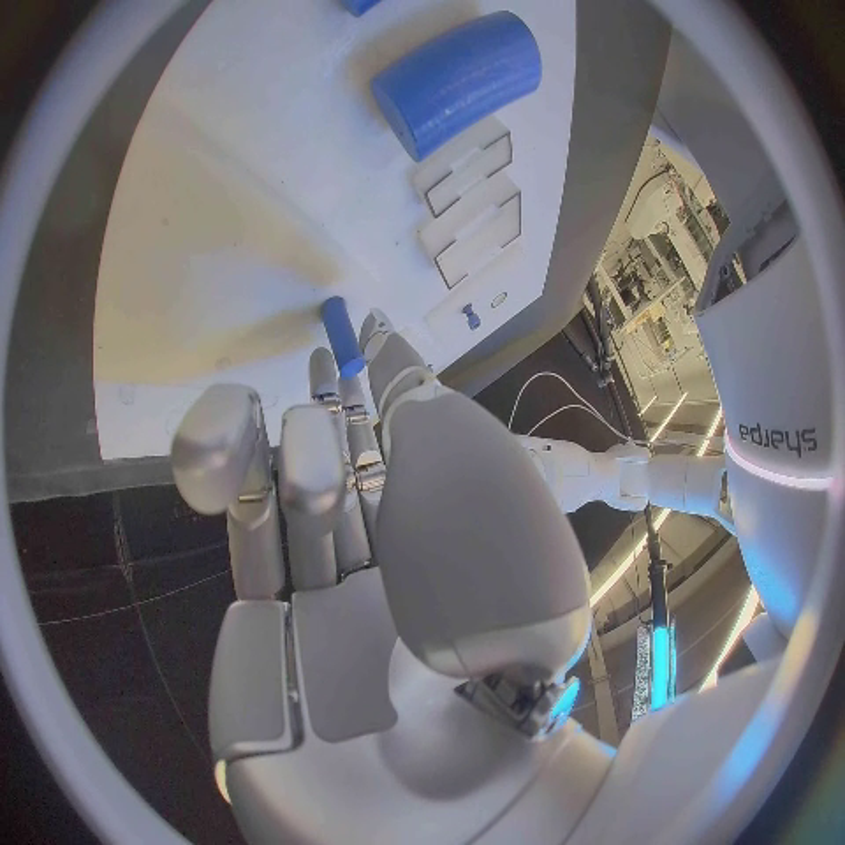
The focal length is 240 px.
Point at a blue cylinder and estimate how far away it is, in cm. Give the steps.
Location: (335, 317)
Edges: (329, 298), (354, 373)
Size in pixels = √((354 - 329)² + (373 - 298)²) = 79 px
Physical size ≈ 4.4 cm
Depth = focal length × physical size / size in pixels = 240 × 4.4 / 79 = 13.4 cm
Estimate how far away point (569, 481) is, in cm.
35.2
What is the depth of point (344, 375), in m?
0.132
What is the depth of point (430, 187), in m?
0.101
